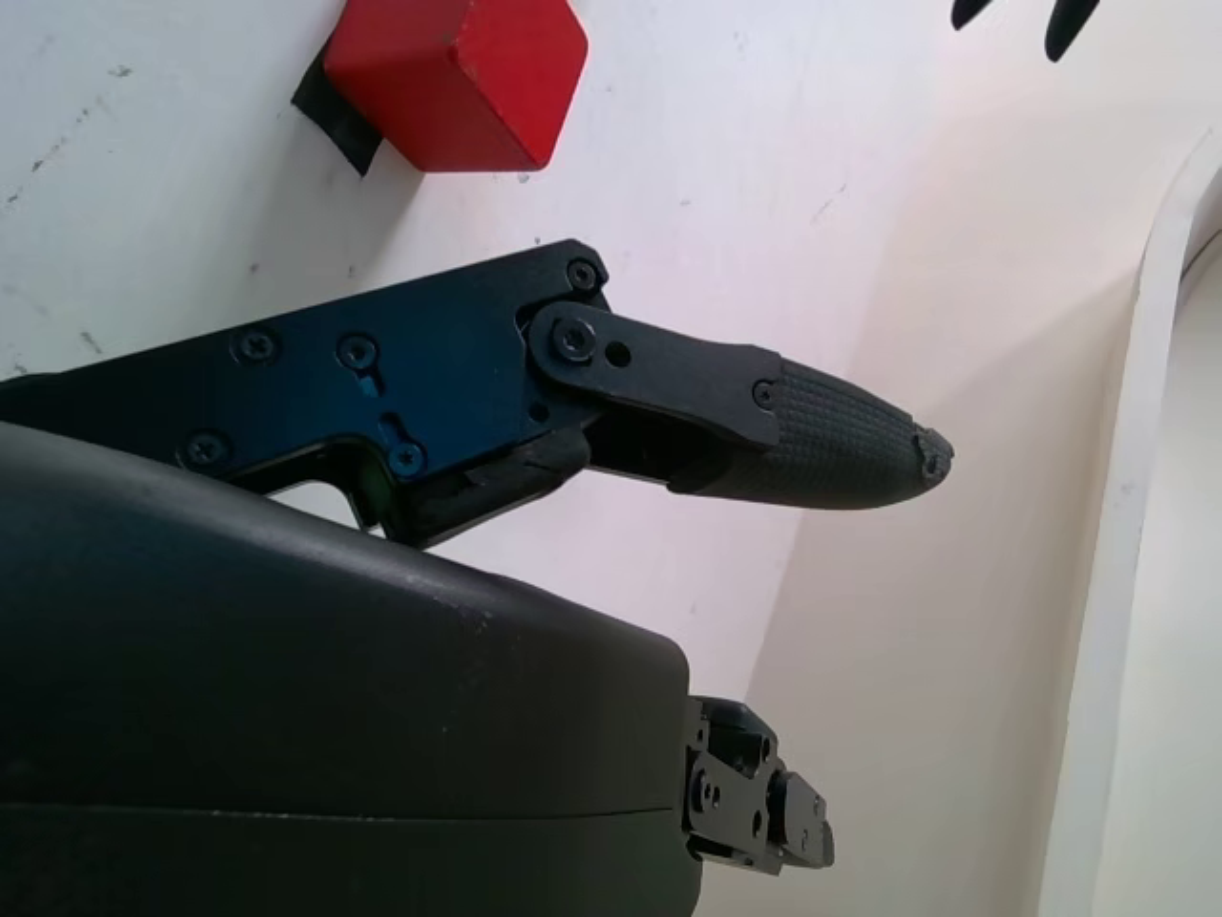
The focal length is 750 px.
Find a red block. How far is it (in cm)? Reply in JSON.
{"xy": [461, 67], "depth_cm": 17.8}
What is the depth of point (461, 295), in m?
0.09
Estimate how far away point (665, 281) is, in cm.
38.2
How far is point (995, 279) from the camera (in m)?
0.79
